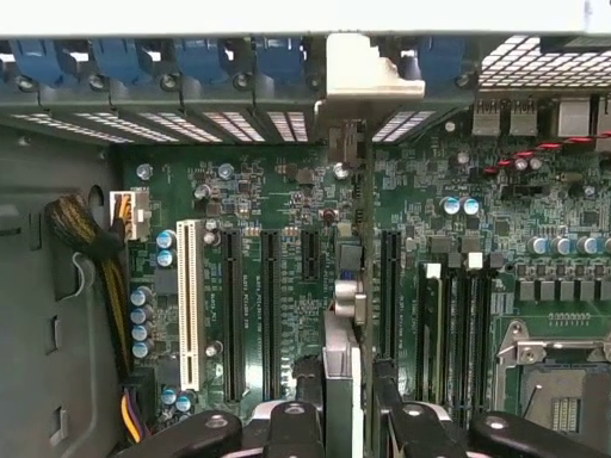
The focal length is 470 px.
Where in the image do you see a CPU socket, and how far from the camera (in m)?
[563,385], 0.242 m

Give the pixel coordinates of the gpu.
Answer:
[343,338]

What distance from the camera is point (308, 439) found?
93 mm

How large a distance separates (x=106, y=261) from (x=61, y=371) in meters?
0.051

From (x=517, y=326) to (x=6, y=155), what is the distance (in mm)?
241

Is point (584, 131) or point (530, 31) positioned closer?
point (530, 31)

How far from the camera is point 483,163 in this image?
0.778ft

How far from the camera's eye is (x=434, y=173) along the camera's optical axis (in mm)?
238

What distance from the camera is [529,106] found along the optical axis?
0.218 meters

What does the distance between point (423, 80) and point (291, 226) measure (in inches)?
5.05

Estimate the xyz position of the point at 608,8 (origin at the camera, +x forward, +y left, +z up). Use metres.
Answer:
(0.089, -0.059, 0.043)

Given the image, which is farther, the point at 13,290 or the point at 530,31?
the point at 13,290

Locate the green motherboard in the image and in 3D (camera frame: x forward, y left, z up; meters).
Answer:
(260, 193), at (0.241, 0.023, 0.018)

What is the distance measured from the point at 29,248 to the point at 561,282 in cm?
24.0

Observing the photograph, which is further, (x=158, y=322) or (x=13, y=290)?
(x=158, y=322)

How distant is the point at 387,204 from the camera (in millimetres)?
240

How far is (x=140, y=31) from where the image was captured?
0.295ft

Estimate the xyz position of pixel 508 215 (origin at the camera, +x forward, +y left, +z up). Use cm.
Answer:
(23.8, -10.5, 0.7)

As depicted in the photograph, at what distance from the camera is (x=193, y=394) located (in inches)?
9.77

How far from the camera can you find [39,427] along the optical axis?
7.10 inches
